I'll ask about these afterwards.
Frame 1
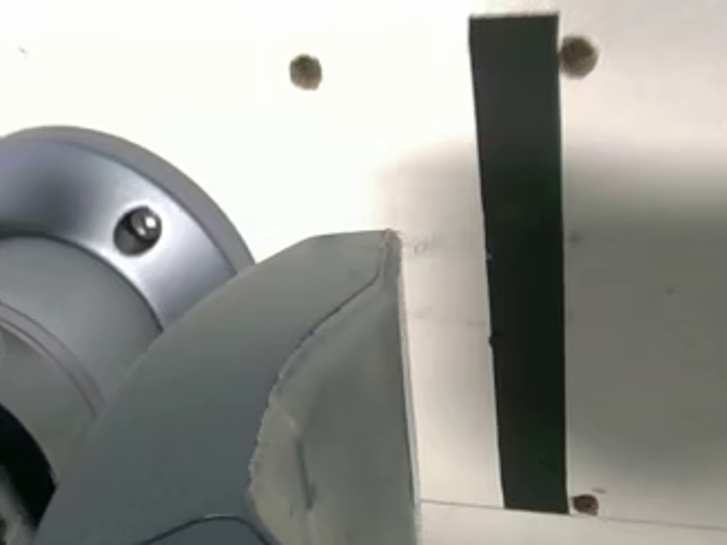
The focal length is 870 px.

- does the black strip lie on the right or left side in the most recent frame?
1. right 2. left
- 1. right
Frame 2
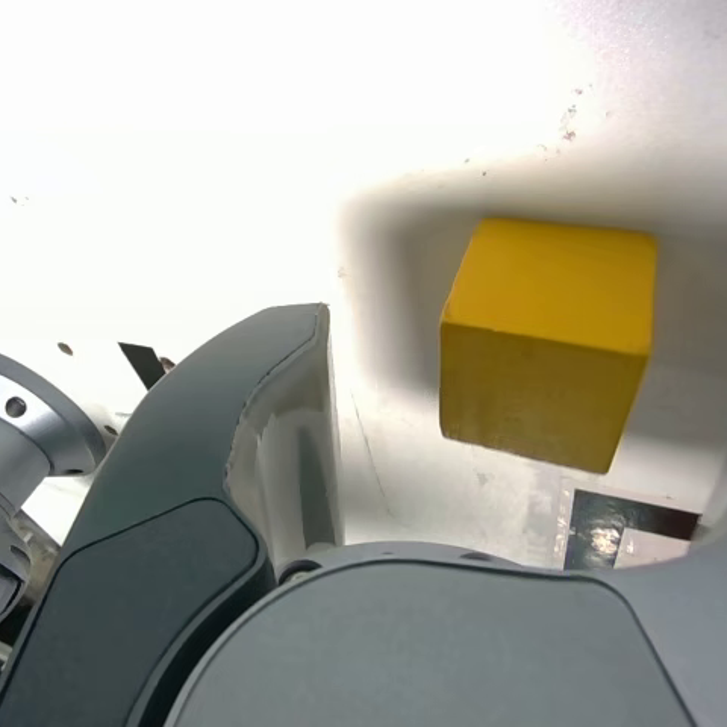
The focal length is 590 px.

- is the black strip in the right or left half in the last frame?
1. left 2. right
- 1. left
